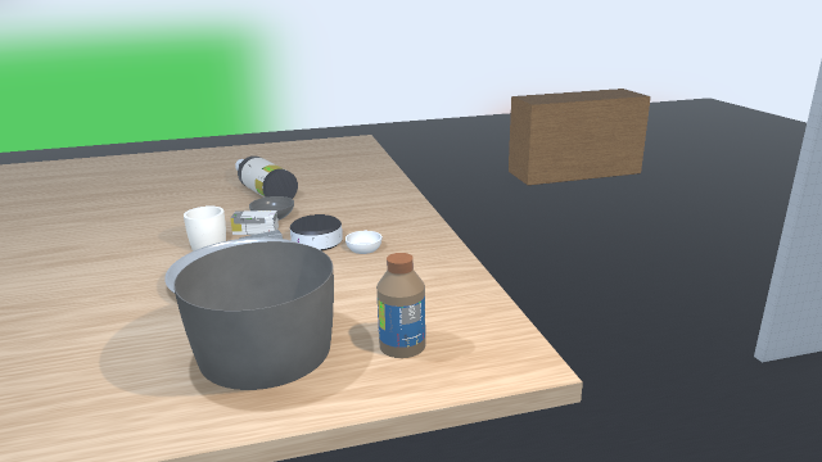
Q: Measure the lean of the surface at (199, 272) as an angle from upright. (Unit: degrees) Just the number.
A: 3
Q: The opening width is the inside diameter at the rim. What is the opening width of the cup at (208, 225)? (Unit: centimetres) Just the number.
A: 5.4
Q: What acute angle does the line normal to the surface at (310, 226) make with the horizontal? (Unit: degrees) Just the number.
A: 88
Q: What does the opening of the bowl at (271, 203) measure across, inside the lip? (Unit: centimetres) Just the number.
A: 7.7
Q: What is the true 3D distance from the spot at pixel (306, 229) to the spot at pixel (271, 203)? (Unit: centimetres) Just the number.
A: 20.1
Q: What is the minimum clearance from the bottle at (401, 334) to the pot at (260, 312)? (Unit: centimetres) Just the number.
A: 4.9
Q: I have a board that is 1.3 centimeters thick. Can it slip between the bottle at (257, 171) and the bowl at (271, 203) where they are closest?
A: Yes.
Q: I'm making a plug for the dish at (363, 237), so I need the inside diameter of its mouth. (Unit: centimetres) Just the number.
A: 5.5
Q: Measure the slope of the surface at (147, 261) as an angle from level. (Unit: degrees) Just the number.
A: 0
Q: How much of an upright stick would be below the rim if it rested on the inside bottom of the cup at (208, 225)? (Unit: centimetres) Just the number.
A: 5.2
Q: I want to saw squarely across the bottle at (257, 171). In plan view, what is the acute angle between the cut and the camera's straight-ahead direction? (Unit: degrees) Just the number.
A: 53
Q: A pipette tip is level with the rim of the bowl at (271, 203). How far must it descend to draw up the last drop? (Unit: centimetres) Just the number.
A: 2.4
